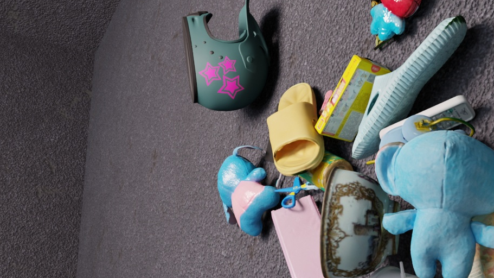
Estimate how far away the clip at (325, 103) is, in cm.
97.8
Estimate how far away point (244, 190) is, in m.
1.075
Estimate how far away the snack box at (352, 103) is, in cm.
88.0
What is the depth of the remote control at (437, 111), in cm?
71.9
